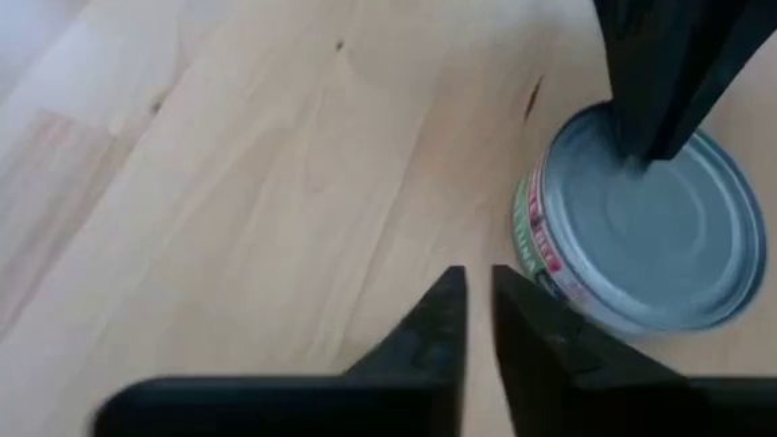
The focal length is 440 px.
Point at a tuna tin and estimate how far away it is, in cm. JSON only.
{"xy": [640, 239], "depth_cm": 14.8}
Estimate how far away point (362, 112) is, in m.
0.180
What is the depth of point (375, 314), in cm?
15.3
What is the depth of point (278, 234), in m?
0.156
